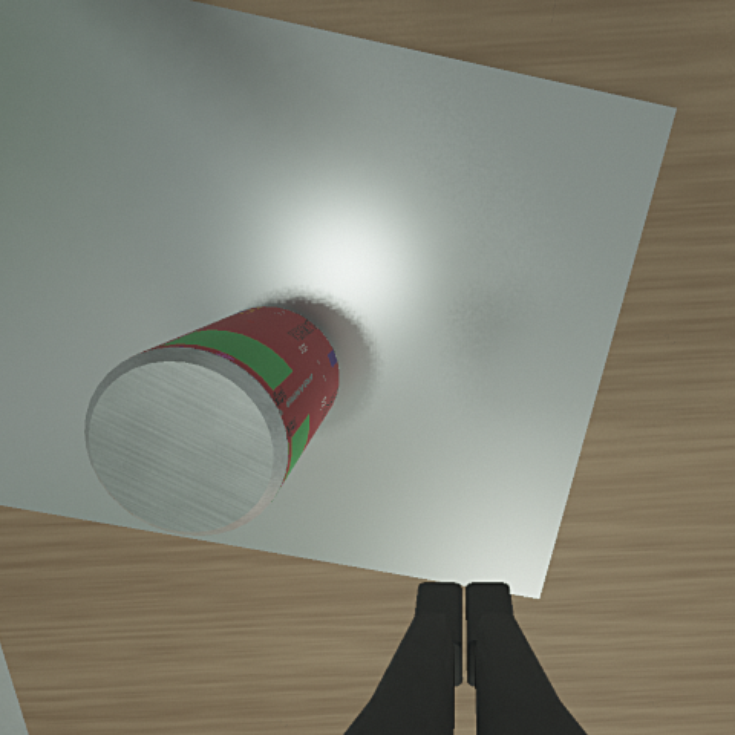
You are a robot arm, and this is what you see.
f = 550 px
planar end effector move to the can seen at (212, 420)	9 cm to the left; 2 cm up.
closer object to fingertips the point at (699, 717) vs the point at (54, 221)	The point at (54, 221).
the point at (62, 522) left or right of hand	Left.
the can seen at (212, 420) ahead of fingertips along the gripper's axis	7 cm.
